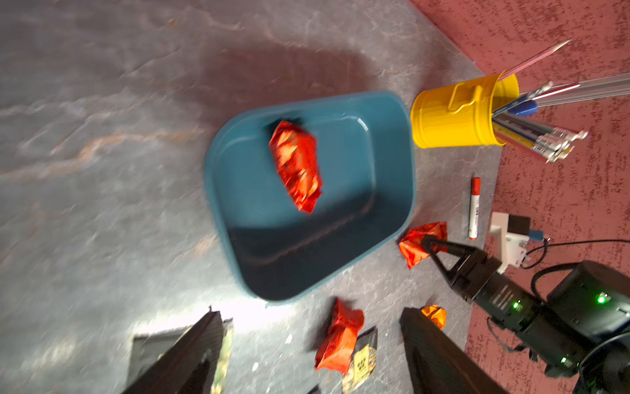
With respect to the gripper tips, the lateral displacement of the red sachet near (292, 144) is 2.0cm left.
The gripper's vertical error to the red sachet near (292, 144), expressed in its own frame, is 3.3cm up.
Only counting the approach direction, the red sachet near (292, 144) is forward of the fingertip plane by 15.0cm.
